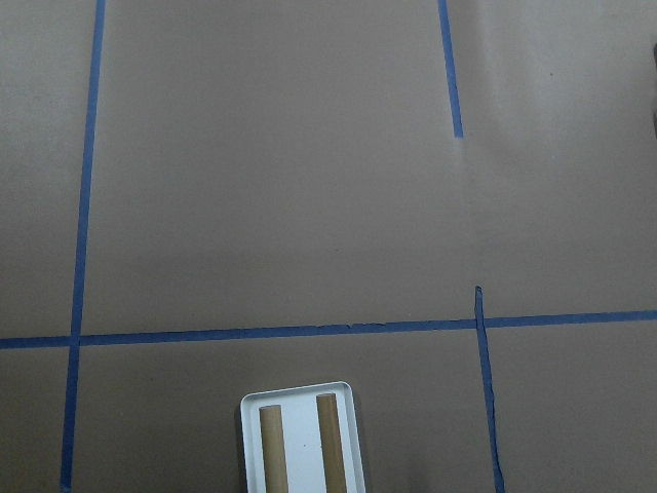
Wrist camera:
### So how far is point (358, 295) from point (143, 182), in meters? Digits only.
0.254

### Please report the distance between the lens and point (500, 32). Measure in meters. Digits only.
0.571

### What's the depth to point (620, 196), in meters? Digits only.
0.530

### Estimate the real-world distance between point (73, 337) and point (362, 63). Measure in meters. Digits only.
0.424

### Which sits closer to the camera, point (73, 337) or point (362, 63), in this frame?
point (73, 337)

